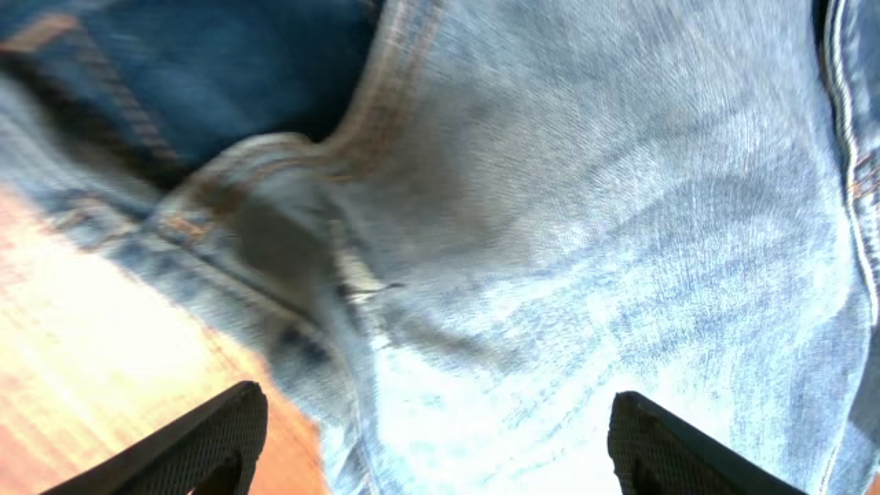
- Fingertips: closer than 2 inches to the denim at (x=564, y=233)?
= No
